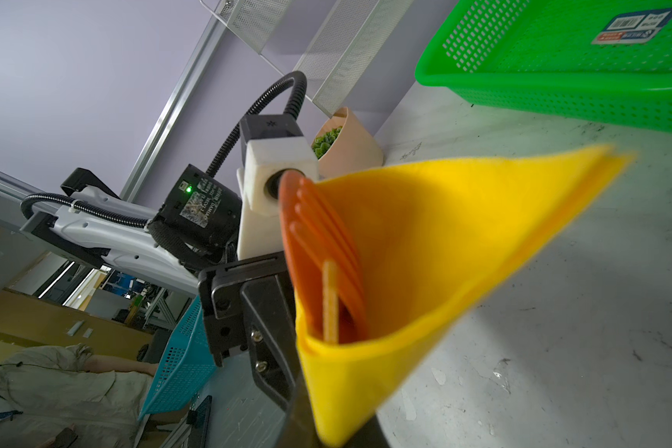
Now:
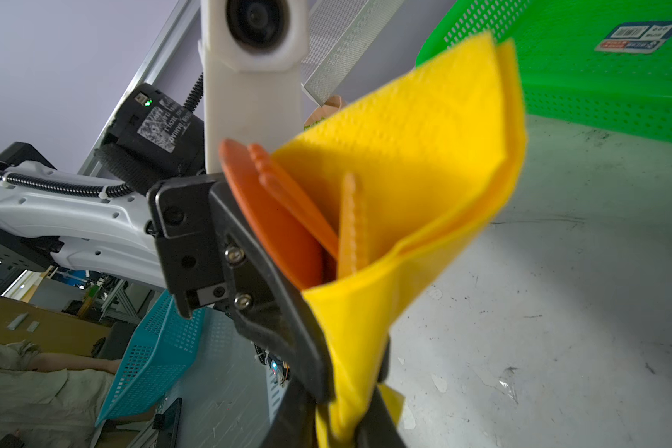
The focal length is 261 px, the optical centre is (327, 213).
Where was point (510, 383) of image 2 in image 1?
[504, 374]
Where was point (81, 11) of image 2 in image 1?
[122, 53]
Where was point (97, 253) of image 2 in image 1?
[136, 257]
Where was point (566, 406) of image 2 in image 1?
[556, 395]
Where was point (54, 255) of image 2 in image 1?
[104, 258]
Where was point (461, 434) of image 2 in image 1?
[457, 424]
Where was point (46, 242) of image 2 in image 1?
[95, 249]
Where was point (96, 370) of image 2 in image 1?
[139, 373]
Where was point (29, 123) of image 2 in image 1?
[83, 151]
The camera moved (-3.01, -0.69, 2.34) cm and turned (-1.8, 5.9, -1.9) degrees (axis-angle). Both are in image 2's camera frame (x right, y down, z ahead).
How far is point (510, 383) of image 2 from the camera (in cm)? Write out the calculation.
Same point in image 1: (504, 374)
Lens distortion: small, but non-square pixels can throw off triangulation
Estimated depth: about 21.8 cm
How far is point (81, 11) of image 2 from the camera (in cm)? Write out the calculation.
Same point in image 1: (122, 53)
Lens distortion: small, but non-square pixels can throw off triangulation
Estimated depth: about 43.5 cm
